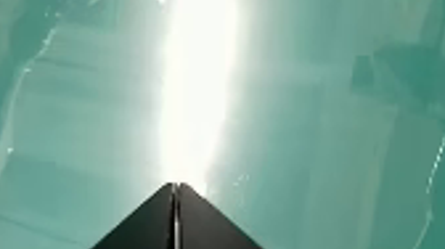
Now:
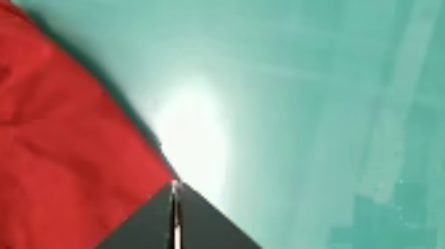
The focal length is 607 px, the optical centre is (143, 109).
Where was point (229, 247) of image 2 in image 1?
on the gripper
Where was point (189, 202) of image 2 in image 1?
on the gripper
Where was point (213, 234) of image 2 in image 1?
on the gripper
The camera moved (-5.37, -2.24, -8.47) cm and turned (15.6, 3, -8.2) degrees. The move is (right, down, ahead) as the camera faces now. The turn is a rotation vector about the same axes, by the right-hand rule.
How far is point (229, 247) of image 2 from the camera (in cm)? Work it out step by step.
In image 1: it moves with the camera, so can't triangulate
Depth ≈ 12.5 cm
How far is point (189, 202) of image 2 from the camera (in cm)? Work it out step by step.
In image 1: it moves with the camera, so can't triangulate
Depth ≈ 15.3 cm
